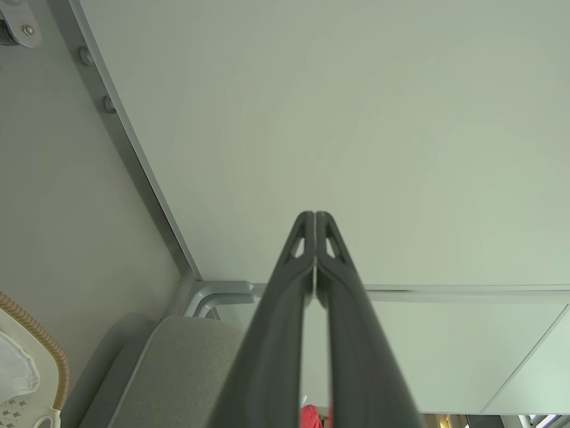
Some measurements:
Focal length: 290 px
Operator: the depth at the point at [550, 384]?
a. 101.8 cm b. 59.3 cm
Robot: a
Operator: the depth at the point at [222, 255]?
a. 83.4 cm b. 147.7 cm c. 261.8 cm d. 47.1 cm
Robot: a
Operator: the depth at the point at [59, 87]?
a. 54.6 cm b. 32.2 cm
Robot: a
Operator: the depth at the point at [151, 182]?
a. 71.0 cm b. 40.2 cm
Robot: a
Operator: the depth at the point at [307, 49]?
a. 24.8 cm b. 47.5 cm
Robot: b
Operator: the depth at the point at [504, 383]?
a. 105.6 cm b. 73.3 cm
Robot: a
